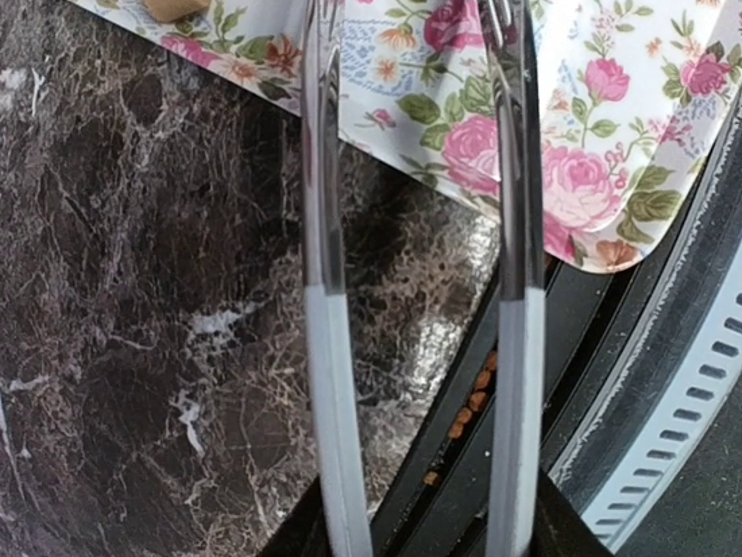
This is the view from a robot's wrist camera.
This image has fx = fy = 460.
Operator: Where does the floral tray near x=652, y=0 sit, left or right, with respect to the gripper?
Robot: right
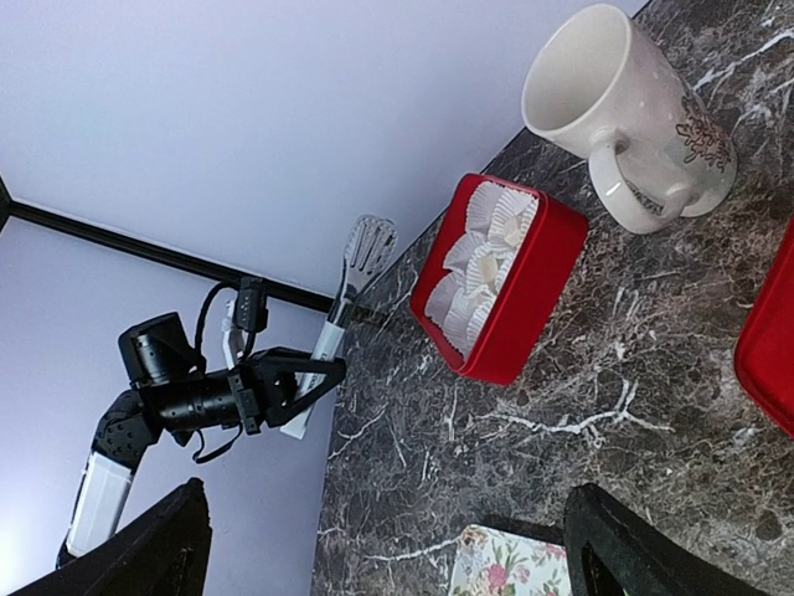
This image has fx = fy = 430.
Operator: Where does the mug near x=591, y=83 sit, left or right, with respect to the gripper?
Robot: right
